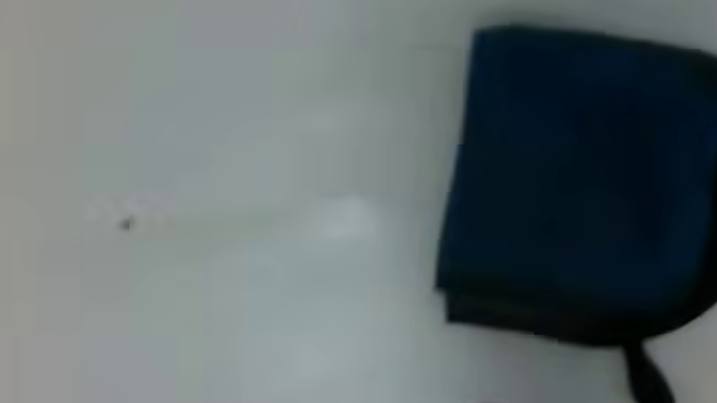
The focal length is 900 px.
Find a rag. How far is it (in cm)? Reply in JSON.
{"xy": [591, 177], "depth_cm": 35.3}
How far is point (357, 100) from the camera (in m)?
0.351
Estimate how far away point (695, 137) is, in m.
0.354
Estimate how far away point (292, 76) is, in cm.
34.8
